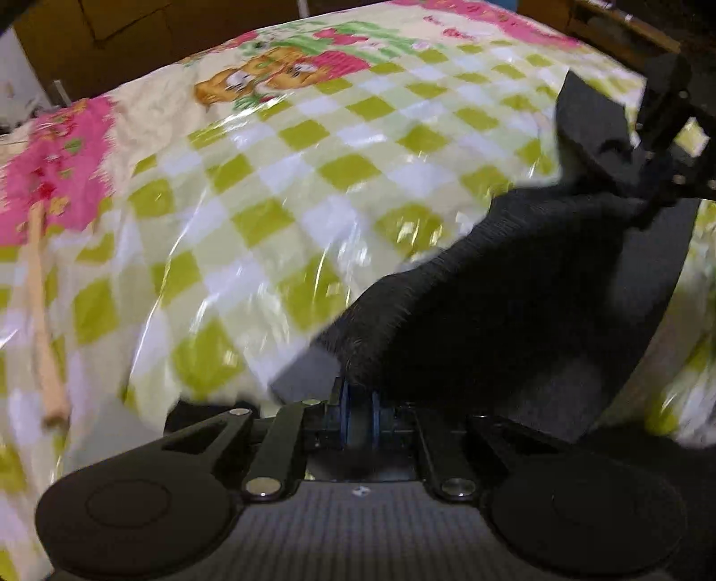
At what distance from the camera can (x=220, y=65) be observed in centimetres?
63.0

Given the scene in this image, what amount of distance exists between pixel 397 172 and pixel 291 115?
0.707 feet

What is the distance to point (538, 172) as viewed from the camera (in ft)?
1.112

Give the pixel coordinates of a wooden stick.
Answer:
(43, 322)

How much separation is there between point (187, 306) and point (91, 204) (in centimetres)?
32.5

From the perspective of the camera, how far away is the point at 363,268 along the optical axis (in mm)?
291

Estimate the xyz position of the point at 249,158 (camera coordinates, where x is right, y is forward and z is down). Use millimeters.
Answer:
(-143, 386, -198)

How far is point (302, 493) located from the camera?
6.3cm

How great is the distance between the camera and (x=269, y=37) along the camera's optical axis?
0.703 m

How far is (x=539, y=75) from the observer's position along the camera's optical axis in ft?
1.521

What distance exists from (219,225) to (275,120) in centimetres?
20.7

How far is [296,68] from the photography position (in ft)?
1.753

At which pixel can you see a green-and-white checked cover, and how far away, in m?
[278, 178], 0.362 m

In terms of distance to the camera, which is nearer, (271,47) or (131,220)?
(131,220)

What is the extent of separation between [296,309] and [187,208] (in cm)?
20.4

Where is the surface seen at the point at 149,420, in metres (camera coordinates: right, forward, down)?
(-0.179, 0.232, 0.093)

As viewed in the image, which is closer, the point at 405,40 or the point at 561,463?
the point at 561,463

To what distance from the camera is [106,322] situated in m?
0.250

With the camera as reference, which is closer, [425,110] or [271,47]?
[425,110]
